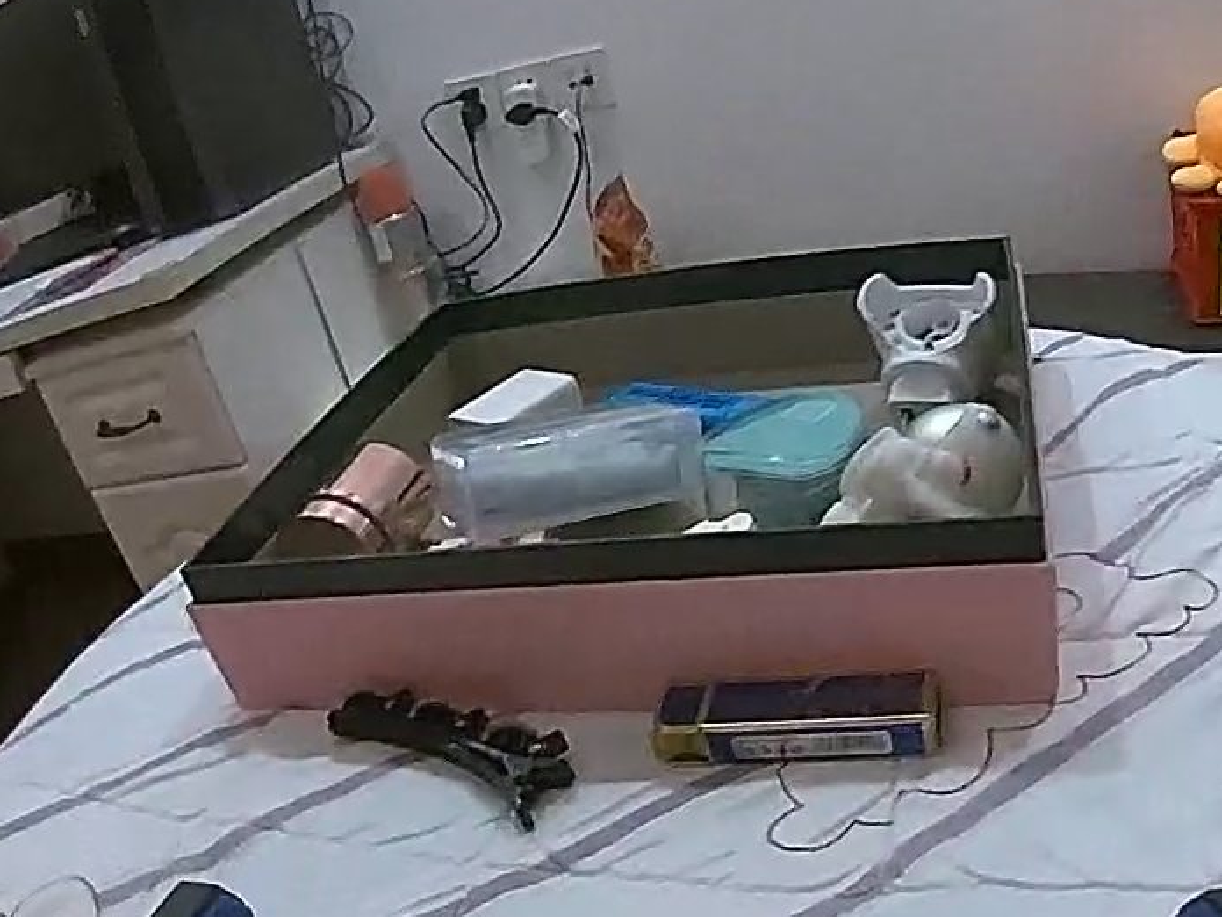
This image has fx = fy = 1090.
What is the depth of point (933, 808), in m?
0.269
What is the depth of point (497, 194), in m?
1.492
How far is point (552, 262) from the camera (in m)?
1.539
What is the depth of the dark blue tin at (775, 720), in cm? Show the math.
Physical span: about 8.0 cm
Opposite edges: (651, 726), (941, 714)
Apparent span = sqrt((941 - 651)^2 + (726 - 714)^2) = 290 px
Depth = focal length * physical span / apparent span = 1090 * 8.0 / 290 = 30.1 cm
